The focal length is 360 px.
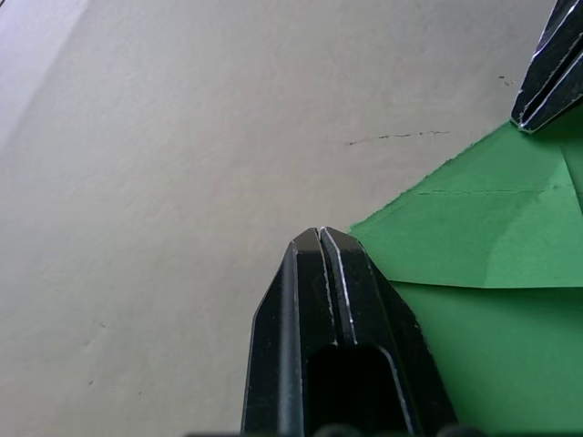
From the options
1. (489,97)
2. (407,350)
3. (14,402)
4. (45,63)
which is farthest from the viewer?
(45,63)

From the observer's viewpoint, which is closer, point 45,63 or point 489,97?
point 489,97

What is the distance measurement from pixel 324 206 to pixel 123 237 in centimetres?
6.5

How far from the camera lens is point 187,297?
0.103 metres

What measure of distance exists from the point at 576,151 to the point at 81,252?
0.156 meters

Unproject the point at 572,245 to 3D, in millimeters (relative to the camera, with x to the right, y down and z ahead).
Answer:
(71, 7, 89)

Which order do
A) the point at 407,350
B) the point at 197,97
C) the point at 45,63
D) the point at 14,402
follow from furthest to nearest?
the point at 45,63 > the point at 197,97 > the point at 14,402 > the point at 407,350

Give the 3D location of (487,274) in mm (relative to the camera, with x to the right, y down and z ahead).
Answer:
(49, 14, 90)

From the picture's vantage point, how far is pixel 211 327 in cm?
9.8

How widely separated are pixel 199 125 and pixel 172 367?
0.083 meters

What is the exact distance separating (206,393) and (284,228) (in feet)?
0.162

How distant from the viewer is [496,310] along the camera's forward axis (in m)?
0.087

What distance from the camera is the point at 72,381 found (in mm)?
97

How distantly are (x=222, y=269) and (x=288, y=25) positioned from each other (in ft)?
0.348

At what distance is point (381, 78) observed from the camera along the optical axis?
0.423ft

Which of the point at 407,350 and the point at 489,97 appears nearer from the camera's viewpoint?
the point at 407,350

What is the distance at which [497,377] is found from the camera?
8.1 cm

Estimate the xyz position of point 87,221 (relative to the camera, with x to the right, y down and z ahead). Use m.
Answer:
(-0.069, 0.001, 0.121)

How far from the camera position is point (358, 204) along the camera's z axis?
0.109 m

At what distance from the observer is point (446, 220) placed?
9.8 centimetres

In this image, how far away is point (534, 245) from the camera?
0.091m

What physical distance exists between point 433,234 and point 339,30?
0.093m
